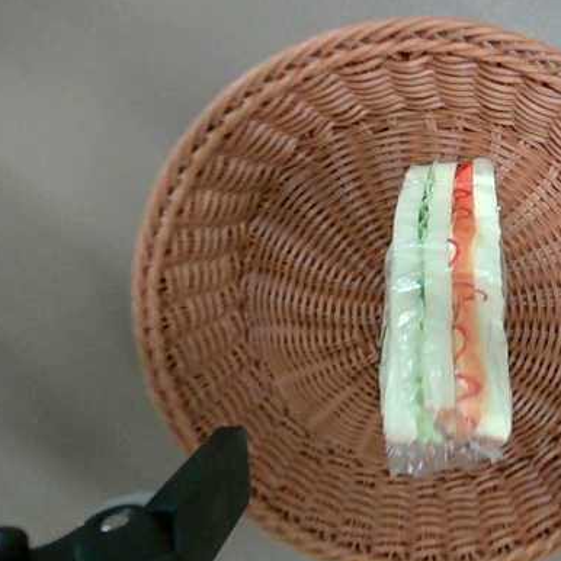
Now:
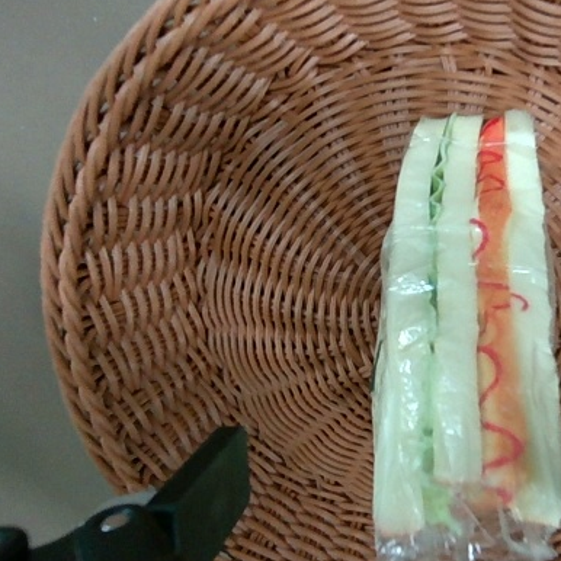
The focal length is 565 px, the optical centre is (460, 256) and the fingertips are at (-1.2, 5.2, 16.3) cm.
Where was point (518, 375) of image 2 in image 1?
[478, 341]
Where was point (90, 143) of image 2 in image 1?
[173, 189]
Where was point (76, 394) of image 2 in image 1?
[155, 377]
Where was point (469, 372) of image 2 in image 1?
[446, 339]
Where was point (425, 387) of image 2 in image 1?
[416, 351]
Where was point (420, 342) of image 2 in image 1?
[413, 321]
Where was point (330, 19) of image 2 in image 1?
[344, 97]
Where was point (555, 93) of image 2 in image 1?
[510, 144]
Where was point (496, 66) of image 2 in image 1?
[466, 125]
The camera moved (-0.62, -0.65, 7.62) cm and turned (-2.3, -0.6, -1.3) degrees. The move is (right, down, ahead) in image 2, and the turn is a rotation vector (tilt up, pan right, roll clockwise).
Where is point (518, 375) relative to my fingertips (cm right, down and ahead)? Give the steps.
Match in image 1: (478, 341)
Lens distortion: small
With the camera's turn undone = (478, 341) rotated by (2.3, 0.6, 1.3) degrees = (482, 318)
Parallax in y = 318 − 375 = -57 px
Pixels from centre = 318 − 256 = 62 px
Depth = (focal length × move down − pixels from centre × move ahead) / parallax = (565 × (-0.65) − 62 × 7.62) / (-57) = (-367.25 − 472.44) / (-57) = -839.69 / (-57) = 14.7 cm
Right of the camera = (x − centre x) × depth / focal length = (518 − 460) × 14.7 / 565 = 1.5 cm
Down from the camera = (y − centre y) × depth / focal length = (375 − 256) × 14.7 / 565 = 3.1 cm
From the fingertips = (right, down, depth) − fingertips = (1.5, 3.1, 14.7) − (-1.2, 5.2, 16.3) = (2.7, -2.1, -1.6) cm
If I closed now, would that point be between the fingertips? no
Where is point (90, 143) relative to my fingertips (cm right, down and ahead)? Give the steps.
Match in image 1: (173, 189)
Lens distortion: small
With the camera's turn undone = (173, 189) rotated by (2.3, 0.6, 1.3) degrees = (181, 160)
Parallax in x = 181 − 90 = 91 px
Pixels from centre = 181 − 460 = -279 px
Depth = (focal length × move right − pixels from centre × move ahead) / parallax = (565 × (-0.62) − (-279) × 7.62) / 91 = (-350.3 − (-2125.98)) / 91 = 1775.68 / 91 = 19.5 cm
Right of the camera = (x − centre x) × depth / focal length = (90 − 460) × 19.5 / 565 = -12.8 cm
Down from the camera = (y − centre y) × depth / focal length = (143 − 256) × 19.5 / 565 = -3.9 cm
From the fingertips = (right, down, depth) − fingertips = (-12.8, -3.9, 19.5) − (-1.2, 5.2, 16.3) = (-11.6, -9.1, 3.2) cm
If I closed now, would that point be between the fingertips? no
